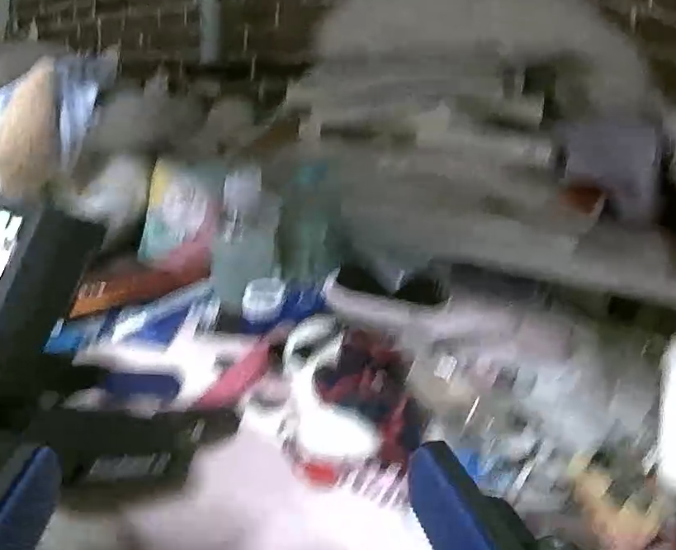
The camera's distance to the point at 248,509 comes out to 22.8 centimeters.
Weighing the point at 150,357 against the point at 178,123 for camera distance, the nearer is the point at 150,357.
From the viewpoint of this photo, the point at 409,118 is 43.3 centimeters away.
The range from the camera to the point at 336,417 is 25.2 centimeters.
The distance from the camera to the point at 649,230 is 37.7 centimeters.
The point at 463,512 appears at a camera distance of 8.8 centimeters.
